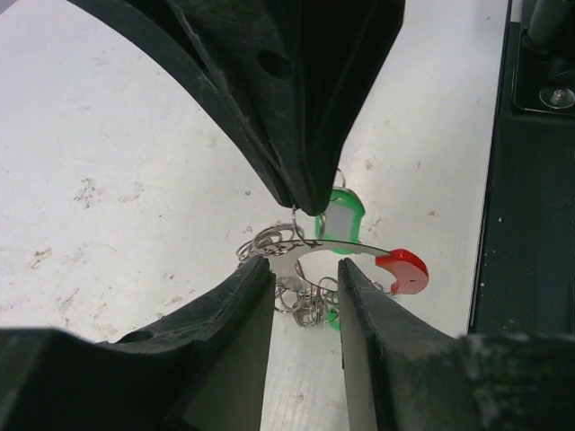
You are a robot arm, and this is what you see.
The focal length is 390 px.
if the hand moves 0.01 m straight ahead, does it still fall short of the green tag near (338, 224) Yes
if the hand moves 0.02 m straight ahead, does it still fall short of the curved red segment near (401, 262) No
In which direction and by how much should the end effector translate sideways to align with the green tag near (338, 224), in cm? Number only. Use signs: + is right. 1.4
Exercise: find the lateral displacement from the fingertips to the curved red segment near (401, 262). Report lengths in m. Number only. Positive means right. 0.041
